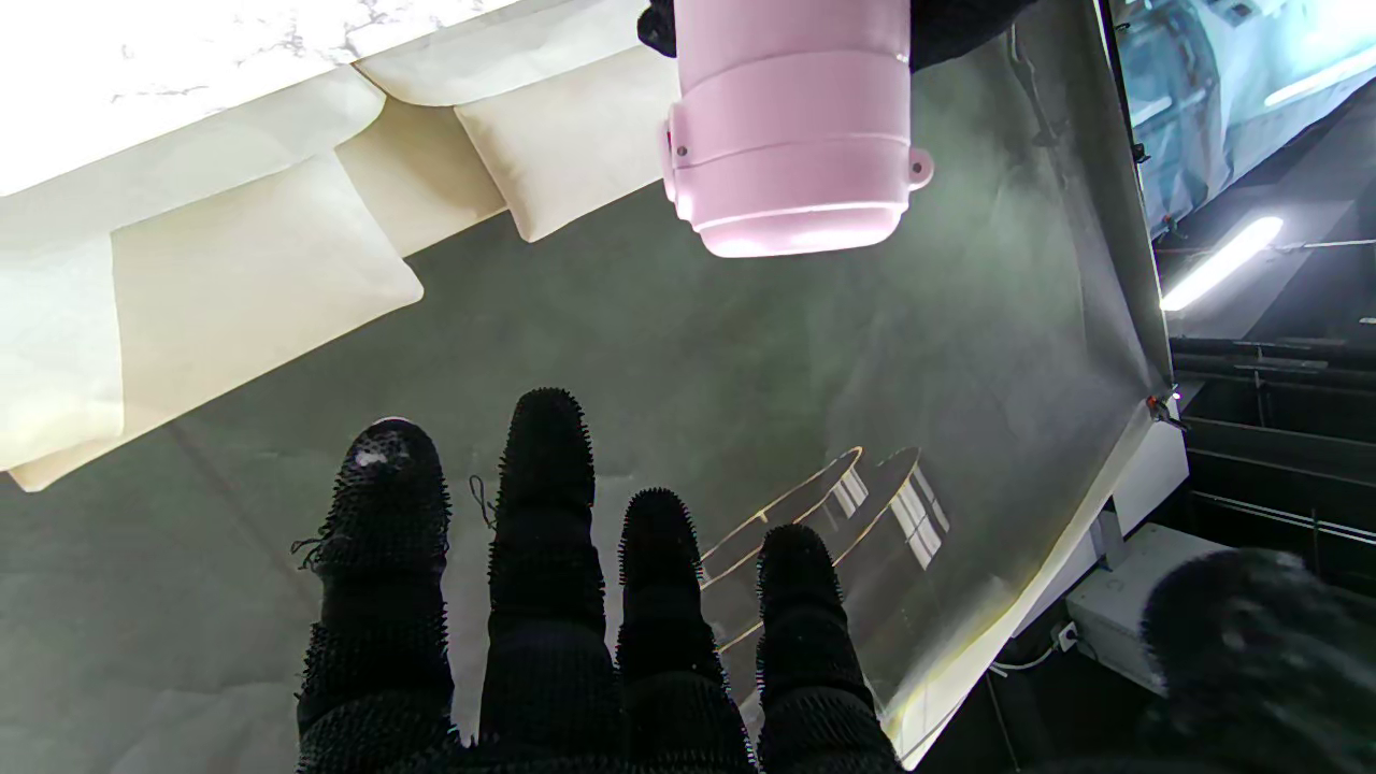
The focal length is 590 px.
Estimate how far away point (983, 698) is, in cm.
231.5
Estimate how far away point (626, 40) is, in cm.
65.5
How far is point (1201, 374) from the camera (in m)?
2.868
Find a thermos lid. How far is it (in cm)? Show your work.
Pixel: (793, 161)
Edges: (786, 57), (808, 252)
Apparent size = sqrt((808 - 786)^2 + (252 - 57)^2) = 196 px
Actual size ≈ 5.0 cm
Distance = focal length * actual size / apparent size = 590 * 5.0 / 196 = 15.1 cm
